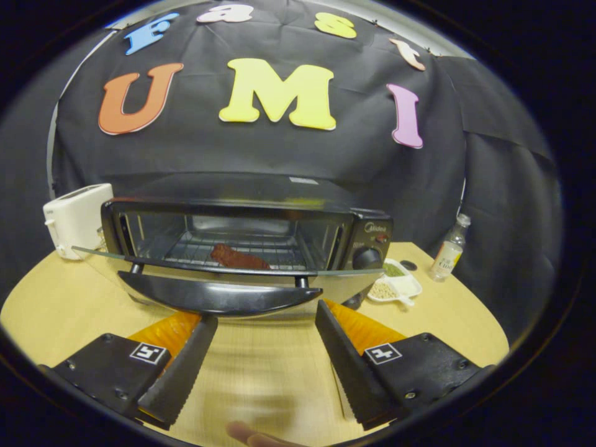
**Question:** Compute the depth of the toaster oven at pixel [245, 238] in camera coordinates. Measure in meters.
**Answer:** about 0.402 m

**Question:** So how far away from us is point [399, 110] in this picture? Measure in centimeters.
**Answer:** about 54.9 cm

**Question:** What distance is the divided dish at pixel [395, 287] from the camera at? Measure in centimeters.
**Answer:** about 36.1 cm

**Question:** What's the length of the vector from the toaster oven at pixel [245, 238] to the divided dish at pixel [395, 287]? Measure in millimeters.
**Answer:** about 338 mm

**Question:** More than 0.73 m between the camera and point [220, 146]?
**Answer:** no

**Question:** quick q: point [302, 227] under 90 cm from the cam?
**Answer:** yes

